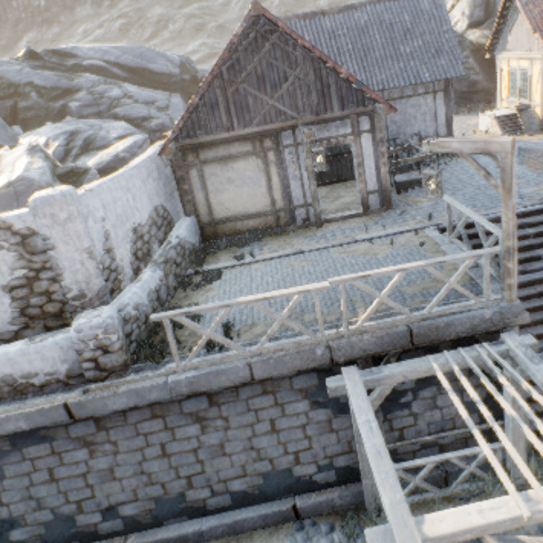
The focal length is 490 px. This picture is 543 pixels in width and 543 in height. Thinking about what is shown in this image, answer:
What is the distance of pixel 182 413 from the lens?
360 inches

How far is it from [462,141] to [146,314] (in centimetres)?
685

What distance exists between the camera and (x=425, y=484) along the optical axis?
9.18m

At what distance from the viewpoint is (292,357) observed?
8656mm

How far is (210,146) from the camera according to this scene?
1307 cm

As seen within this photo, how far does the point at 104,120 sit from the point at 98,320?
60.5 feet

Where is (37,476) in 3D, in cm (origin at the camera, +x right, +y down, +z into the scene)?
(-410, 356, 937)

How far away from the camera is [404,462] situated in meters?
8.99

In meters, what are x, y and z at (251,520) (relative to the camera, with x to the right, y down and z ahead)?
(-0.32, 4.51, 9.51)

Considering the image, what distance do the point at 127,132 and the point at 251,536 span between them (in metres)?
18.6

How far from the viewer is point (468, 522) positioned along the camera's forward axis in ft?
18.3

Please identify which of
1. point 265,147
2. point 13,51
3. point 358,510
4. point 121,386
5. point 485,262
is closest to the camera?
point 485,262

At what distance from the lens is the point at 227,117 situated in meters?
12.5

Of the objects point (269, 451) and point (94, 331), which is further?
point (269, 451)

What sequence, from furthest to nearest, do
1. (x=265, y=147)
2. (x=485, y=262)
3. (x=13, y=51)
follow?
(x=13, y=51)
(x=265, y=147)
(x=485, y=262)

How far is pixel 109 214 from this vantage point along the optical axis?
10.1 meters

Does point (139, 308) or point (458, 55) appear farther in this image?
point (458, 55)

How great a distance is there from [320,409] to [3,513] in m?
5.93

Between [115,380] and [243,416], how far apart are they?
2343 mm

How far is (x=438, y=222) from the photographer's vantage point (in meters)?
12.4

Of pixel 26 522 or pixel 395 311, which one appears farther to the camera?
pixel 26 522

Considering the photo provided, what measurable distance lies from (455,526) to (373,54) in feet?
52.7

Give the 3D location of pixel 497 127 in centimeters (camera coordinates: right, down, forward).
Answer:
(966, -616, 1973)
